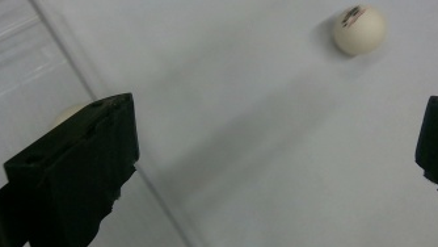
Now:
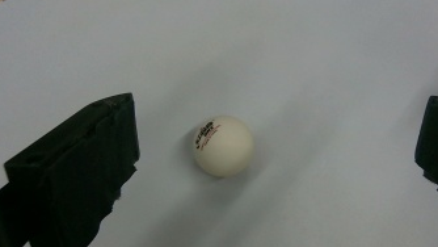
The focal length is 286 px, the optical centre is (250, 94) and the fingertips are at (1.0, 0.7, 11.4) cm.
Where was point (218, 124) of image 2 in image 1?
[364, 8]
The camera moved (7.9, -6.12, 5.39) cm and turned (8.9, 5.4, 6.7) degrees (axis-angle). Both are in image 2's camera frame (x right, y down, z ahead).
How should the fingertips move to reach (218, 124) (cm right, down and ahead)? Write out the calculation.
In image 1: (364, 8)
Lens distortion: small
With the camera's turn undone = (364, 8) rotated by (-8.9, -5.4, -6.7) degrees = (323, 46)
Disparity in x = 323 - 218 = 105 px
Pixels from centre = 323 - 250 = 73 px
Depth = (focal length · move right - pixels from centre · move ahead) / disparity = (286 · 7.9 - 73 · 5.39) / 105 = (2259.4 - 393.47) / 105 = 1865.93 / 105 = 17.8 cm
Right of the camera = (x - centre x) · depth / focal length = (218 - 250) · 17.8 / 286 = -2.0 cm
Down from the camera = (y - centre y) · depth / focal length = (124 - 94) · 17.8 / 286 = 1.9 cm
From the fingertips = (right, down, depth) - fingertips = (-2.0, 1.9, 17.8) - (1.0, 0.7, 11.4) = (-3.0, 1.2, 6.4) cm
Would the fingertips close on that exact spot? no
